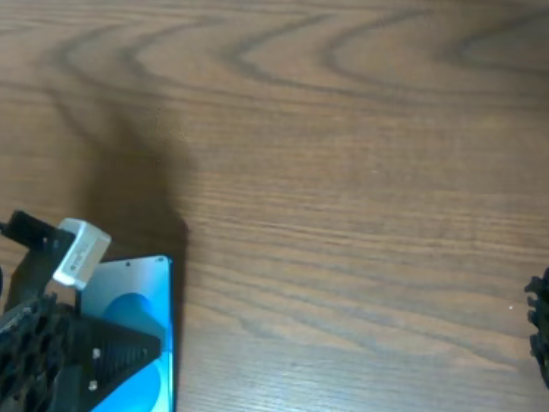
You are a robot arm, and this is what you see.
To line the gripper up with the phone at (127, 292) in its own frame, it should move 11.8 centimeters to the left and 18.1 centimeters down.
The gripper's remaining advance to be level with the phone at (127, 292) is 21.6 centimeters.
